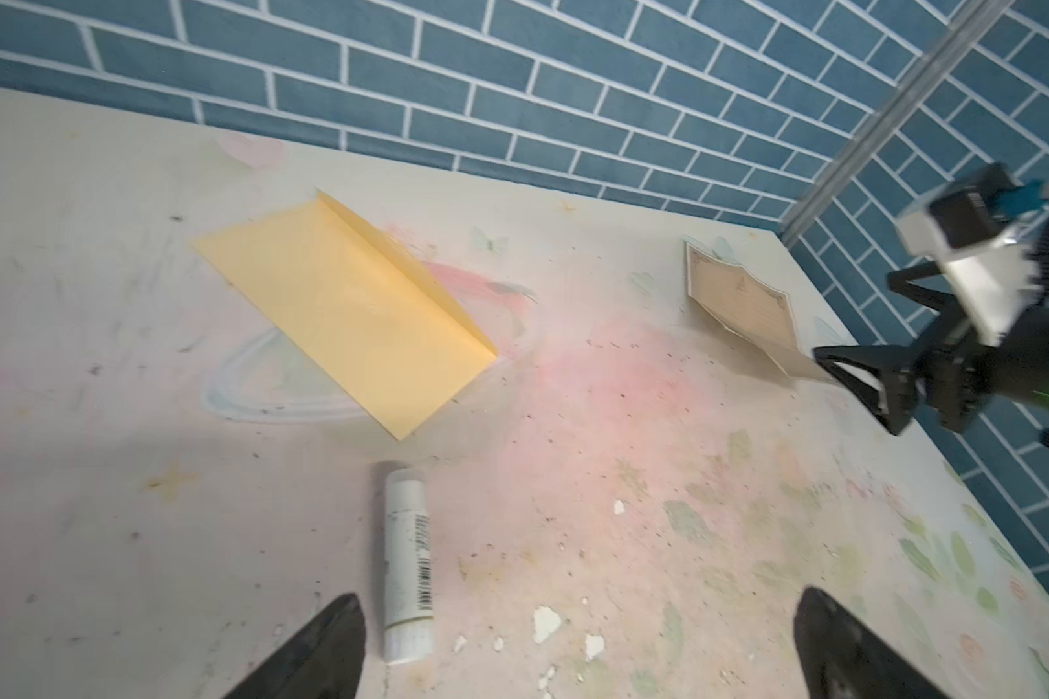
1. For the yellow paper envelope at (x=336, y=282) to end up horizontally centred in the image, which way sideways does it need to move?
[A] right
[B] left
[A] right
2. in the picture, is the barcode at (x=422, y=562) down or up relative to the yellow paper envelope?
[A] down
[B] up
[A] down
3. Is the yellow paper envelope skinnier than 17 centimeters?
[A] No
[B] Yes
[B] Yes
